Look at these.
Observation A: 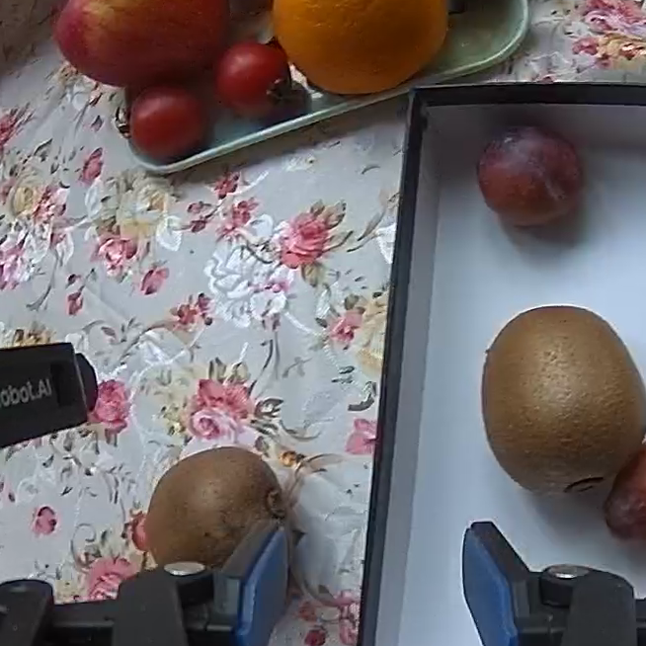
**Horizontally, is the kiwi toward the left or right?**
right

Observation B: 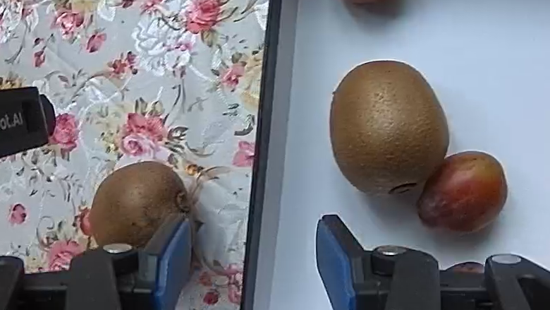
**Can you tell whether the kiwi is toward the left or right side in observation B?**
right

